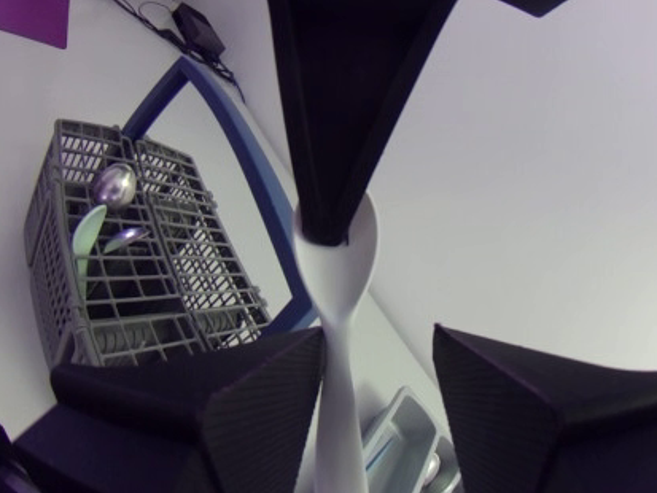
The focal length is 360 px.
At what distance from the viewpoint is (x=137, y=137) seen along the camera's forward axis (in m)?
0.264

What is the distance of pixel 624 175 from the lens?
51.5 centimetres

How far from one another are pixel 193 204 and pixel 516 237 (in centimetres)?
58.2

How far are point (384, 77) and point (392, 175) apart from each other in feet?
2.226

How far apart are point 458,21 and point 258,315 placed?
761mm

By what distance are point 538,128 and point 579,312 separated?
376 millimetres

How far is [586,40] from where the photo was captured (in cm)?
52.7

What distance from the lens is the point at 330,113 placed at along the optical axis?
91 millimetres

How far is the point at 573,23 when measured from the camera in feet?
1.758

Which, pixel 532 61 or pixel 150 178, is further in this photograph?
pixel 532 61

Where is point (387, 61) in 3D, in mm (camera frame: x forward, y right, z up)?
(82, 14, 47)

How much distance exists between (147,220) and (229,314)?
3.48 inches

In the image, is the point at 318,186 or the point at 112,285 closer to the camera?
the point at 318,186

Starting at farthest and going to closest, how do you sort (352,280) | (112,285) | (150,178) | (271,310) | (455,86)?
(455,86), (271,310), (150,178), (112,285), (352,280)

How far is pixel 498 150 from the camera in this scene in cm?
63.8

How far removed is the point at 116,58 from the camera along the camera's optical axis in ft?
1.765

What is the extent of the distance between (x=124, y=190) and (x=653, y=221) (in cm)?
80.1

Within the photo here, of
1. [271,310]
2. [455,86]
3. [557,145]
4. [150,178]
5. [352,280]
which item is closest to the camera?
[352,280]

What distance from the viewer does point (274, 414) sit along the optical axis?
84 millimetres

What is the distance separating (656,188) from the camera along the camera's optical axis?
18.94 inches

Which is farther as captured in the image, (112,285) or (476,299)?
(476,299)

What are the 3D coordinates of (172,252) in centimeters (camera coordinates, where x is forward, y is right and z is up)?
(23.5, -10.8, -0.4)

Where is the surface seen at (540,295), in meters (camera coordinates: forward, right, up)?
(0.606, 0.402, -0.097)
